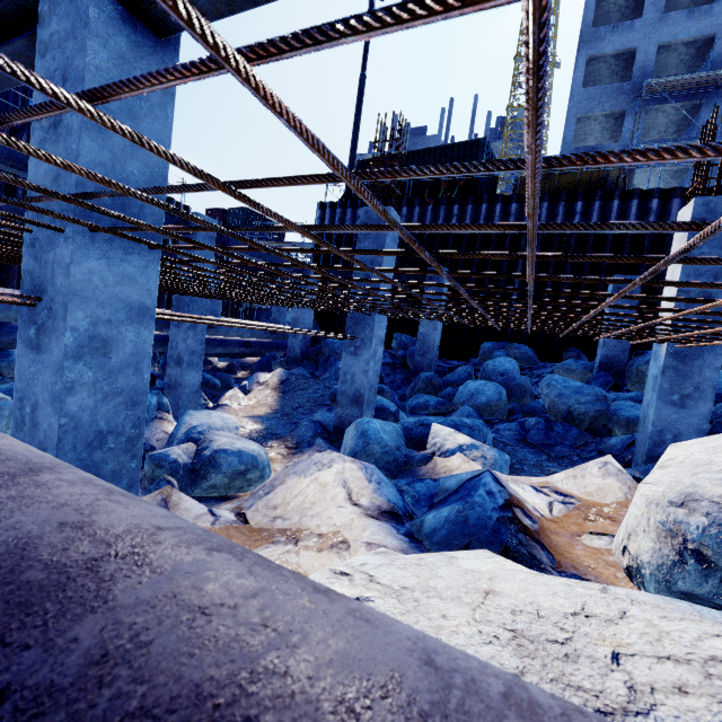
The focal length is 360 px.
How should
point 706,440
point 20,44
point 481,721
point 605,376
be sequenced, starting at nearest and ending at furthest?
point 481,721 → point 706,440 → point 20,44 → point 605,376

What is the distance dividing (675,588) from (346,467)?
2.35 m

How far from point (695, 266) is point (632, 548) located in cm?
474

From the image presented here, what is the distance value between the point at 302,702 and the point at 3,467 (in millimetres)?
806

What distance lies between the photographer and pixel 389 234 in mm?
6844

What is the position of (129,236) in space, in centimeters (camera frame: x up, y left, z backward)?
(77, 144, -224)

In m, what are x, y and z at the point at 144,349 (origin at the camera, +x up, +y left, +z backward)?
(0.09, 1.69, -2.83)

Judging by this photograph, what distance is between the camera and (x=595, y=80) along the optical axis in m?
27.9

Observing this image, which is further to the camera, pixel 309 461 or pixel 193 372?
pixel 193 372

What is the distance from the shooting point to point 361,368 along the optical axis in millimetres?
6957

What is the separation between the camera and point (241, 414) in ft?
31.7

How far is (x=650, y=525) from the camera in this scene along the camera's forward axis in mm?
1833

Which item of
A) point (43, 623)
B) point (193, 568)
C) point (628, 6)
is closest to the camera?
point (43, 623)

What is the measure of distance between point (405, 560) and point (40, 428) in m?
2.61

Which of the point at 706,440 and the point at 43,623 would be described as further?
the point at 706,440

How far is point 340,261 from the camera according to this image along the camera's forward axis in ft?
51.5

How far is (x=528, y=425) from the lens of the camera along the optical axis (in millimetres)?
7277

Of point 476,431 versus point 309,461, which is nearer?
point 309,461

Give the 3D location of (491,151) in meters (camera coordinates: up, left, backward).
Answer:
(8.58, -5.34, -14.80)

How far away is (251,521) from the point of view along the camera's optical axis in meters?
3.21

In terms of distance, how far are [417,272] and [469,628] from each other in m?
1.87

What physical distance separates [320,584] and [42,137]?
11.0ft

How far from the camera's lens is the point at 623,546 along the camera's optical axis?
2137 millimetres
